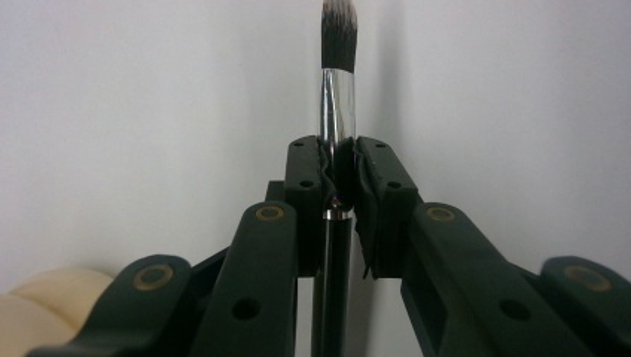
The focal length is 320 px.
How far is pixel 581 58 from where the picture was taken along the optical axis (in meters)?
0.102

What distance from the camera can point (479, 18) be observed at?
0.110m

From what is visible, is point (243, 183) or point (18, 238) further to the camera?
point (18, 238)

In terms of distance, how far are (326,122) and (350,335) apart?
0.087 m

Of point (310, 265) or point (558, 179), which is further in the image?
point (558, 179)

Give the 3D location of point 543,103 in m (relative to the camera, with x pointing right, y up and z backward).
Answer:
(0.075, 0.025, -0.106)

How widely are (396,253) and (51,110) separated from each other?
194 millimetres

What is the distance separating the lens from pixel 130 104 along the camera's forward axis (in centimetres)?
15.6

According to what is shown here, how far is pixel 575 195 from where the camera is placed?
0.343 feet

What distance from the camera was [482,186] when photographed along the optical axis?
0.113m

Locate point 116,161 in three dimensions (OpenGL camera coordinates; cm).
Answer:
(-9.9, 0.9, -16.0)

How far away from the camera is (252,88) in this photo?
0.136 metres

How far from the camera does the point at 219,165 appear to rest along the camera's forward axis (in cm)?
14.3

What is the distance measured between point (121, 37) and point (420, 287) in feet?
0.562

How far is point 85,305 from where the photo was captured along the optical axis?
13.1 cm

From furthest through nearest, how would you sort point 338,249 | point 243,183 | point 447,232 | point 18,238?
1. point 18,238
2. point 243,183
3. point 338,249
4. point 447,232

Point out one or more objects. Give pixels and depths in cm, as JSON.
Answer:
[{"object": "make-up brush", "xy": [338, 97], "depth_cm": 9.9}, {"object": "cream holder", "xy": [52, 298], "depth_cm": 13.4}]

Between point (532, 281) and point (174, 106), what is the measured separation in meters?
0.147
